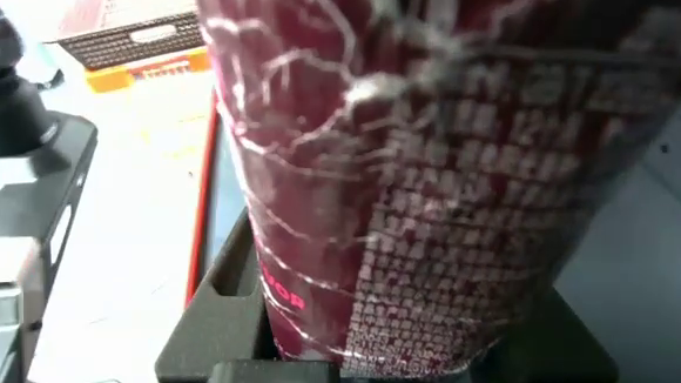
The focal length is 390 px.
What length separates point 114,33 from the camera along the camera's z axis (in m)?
0.643

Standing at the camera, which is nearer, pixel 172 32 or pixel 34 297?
pixel 34 297

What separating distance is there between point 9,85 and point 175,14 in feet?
1.060

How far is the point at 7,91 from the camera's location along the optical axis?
1.310ft

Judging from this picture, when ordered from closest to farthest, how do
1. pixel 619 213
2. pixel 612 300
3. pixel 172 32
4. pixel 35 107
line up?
pixel 612 300 → pixel 619 213 → pixel 35 107 → pixel 172 32

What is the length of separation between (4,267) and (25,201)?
8.8cm

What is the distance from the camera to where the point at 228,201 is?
26.2cm

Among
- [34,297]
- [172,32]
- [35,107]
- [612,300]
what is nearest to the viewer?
[612,300]

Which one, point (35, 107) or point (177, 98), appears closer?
point (35, 107)

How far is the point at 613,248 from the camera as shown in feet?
0.727

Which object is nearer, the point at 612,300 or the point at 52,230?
the point at 612,300

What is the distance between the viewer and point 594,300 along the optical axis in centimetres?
20.5

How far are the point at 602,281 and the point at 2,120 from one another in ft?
1.825

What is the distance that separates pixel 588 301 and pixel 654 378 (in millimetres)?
41

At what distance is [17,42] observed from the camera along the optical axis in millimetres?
389

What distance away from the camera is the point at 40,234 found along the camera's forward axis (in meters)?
0.381

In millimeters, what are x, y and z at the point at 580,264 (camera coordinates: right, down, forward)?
(137, 42, 219)

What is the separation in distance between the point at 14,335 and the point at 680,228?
504 mm

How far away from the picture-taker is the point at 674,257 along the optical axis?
0.212 m

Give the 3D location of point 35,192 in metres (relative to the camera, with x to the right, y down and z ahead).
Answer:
(-0.333, 0.001, 0.413)

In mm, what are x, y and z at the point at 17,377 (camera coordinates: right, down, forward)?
(-279, 160, 326)

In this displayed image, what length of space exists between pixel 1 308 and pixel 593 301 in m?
0.455

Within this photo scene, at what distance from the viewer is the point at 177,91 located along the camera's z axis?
0.732 meters
